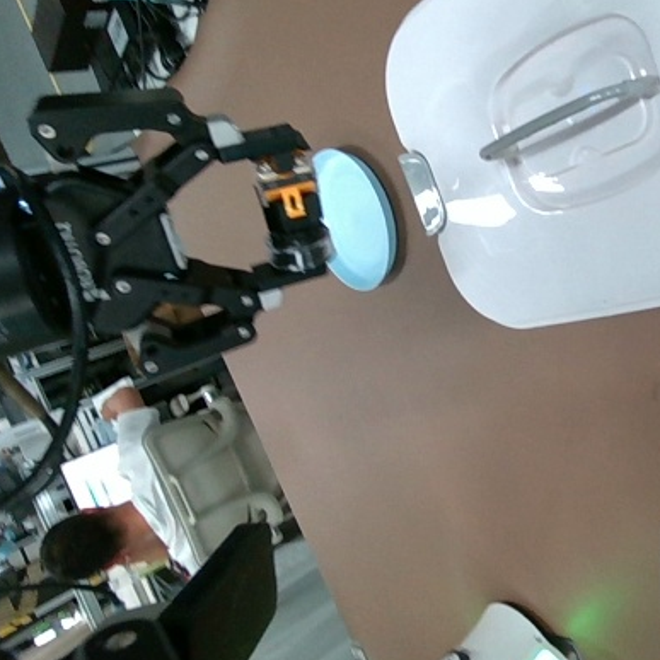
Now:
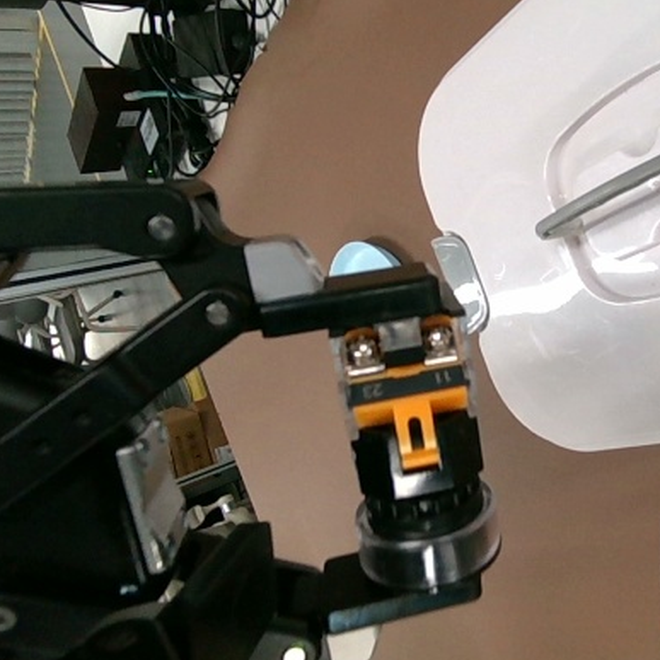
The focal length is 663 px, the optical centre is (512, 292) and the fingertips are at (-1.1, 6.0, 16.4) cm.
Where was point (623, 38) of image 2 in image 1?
[550, 0]
